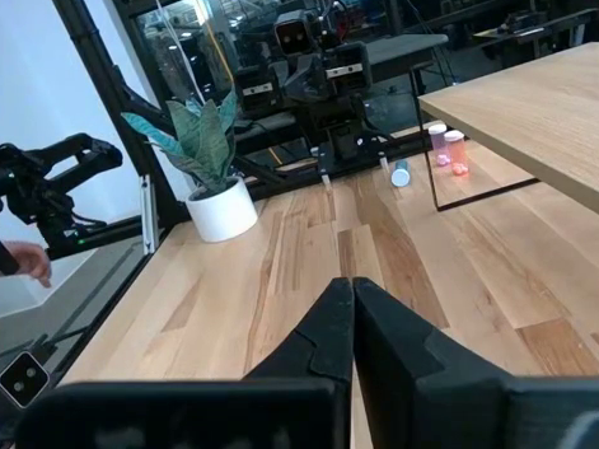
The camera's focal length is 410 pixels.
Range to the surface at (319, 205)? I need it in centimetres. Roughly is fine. 66 centimeters
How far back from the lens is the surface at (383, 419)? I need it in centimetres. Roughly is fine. 8 centimeters
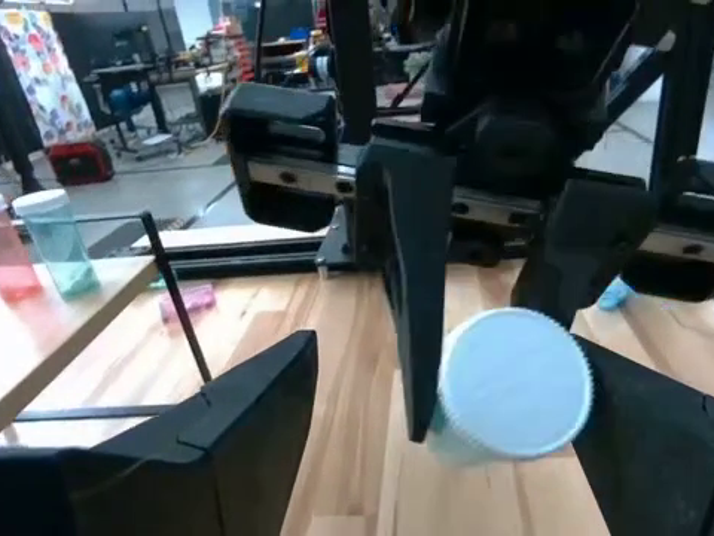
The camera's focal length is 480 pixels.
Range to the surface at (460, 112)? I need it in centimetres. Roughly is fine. 15 centimeters
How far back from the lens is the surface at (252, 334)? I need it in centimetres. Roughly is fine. 53 centimeters
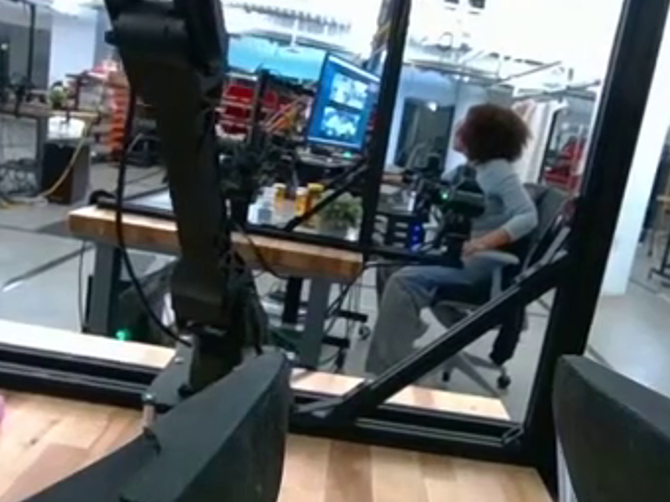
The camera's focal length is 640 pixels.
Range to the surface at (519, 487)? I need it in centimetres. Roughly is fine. 63 centimeters
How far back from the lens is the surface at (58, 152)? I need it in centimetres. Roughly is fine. 522 centimeters
